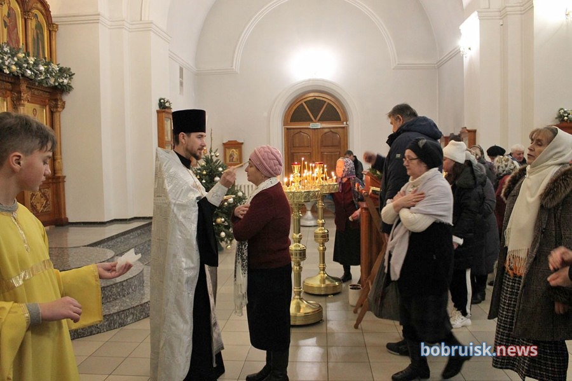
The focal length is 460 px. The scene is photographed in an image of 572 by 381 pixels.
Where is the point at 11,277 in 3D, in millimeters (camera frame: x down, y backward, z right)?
(313, -1675, -994)

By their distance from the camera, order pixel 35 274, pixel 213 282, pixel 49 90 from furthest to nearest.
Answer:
pixel 49 90
pixel 213 282
pixel 35 274

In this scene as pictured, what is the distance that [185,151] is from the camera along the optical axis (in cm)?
308

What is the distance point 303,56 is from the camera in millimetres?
13812

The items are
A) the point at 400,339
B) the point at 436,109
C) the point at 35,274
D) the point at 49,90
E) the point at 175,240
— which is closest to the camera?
the point at 35,274

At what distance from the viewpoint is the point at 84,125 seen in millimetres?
8992

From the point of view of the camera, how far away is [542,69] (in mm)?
8812

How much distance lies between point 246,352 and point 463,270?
2.21 metres

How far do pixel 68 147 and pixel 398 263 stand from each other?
308 inches

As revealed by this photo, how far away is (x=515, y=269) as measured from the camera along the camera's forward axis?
3033mm

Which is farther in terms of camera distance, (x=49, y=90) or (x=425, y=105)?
(x=425, y=105)

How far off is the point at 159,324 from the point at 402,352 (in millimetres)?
2197

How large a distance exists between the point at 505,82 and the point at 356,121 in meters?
4.97

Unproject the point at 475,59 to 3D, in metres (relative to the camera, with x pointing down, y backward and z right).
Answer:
(-2.76, -9.77, 4.01)

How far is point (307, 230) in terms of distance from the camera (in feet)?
38.6

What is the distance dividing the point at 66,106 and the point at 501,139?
342 inches

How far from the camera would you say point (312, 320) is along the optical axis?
4848mm

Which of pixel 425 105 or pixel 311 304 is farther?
pixel 425 105

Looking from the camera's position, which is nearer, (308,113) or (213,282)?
(213,282)

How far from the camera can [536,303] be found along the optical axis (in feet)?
9.00

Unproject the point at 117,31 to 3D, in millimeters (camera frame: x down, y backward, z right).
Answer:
(-3247, -9461, -3448)

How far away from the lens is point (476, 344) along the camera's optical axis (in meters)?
4.26

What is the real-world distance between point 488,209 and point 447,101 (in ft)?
26.8
